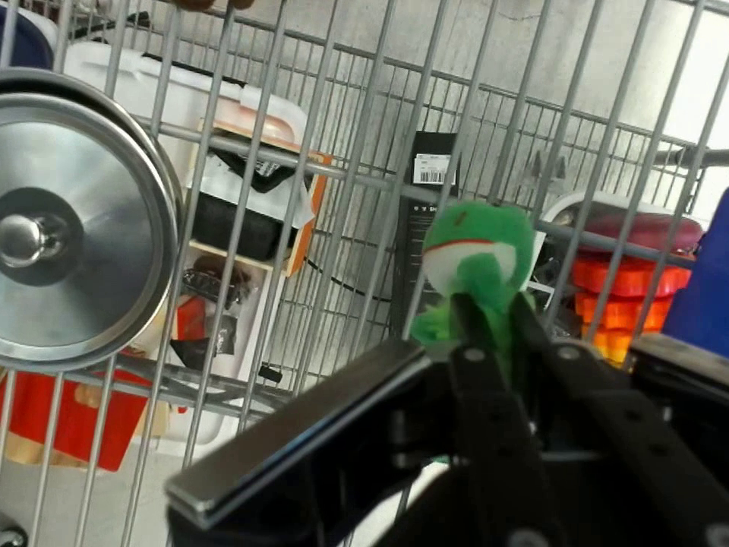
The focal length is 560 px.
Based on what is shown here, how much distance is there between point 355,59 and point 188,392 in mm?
725

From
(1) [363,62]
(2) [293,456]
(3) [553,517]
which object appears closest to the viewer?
(3) [553,517]

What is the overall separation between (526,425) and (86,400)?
17.40 inches

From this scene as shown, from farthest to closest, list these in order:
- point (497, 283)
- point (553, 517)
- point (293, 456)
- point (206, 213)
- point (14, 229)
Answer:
point (206, 213), point (14, 229), point (497, 283), point (293, 456), point (553, 517)

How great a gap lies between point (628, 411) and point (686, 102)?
97.9cm

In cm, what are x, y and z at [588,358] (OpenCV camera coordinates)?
(5.1, 1.9, 12.4)

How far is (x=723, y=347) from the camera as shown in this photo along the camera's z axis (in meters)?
0.21

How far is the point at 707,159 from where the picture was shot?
0.80 meters

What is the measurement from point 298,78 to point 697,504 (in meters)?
0.89

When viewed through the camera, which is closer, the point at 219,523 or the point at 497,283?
the point at 219,523

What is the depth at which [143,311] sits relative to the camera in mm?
215

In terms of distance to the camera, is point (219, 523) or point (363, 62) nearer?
point (219, 523)

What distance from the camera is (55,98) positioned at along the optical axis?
8.18 inches

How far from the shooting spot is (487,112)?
2.864 ft

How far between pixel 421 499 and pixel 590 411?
1.38 inches

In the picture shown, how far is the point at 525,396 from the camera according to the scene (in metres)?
0.14

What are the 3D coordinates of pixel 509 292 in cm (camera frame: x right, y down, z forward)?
(4.3, 0.6, 16.2)

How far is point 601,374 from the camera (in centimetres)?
11.6

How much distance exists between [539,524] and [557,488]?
0.02 m

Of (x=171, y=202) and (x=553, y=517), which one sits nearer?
(x=553, y=517)

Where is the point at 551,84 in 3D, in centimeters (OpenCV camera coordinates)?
(30.2, -30.4, 88.3)

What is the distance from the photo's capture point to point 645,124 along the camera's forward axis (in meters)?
0.89

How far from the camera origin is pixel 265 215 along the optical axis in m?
0.62
